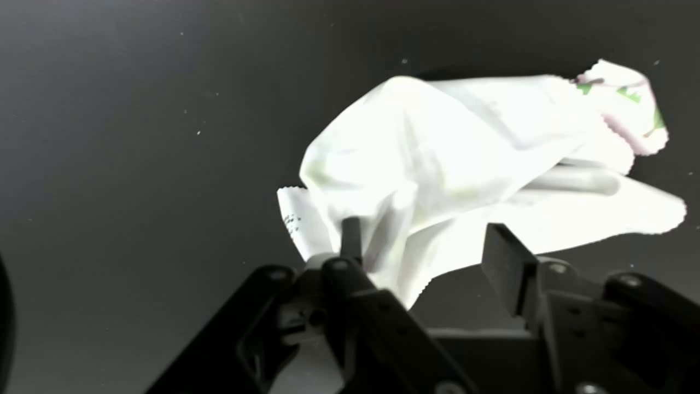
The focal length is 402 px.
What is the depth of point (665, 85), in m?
0.171
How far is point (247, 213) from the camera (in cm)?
25.3
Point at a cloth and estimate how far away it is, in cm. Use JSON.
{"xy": [437, 142], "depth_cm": 18.0}
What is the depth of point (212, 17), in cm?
19.2
